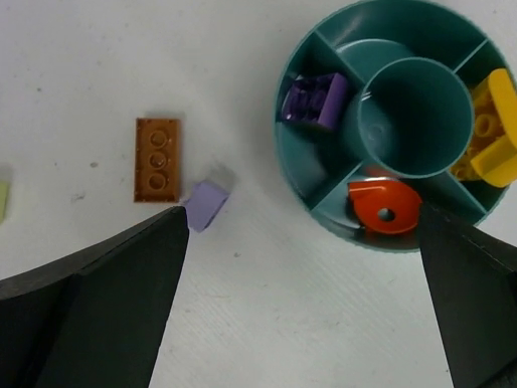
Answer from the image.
**If the yellow lego near 502,153 should be pushed toward the central cup, do the fingers go on its right or left side in the camera image?
Options: right | left**
right

**If a vertical line swept across the image from left to right, which would it hit last: the yellow lego near 502,153 or the central cup?
Options: the yellow lego | the central cup**
the yellow lego

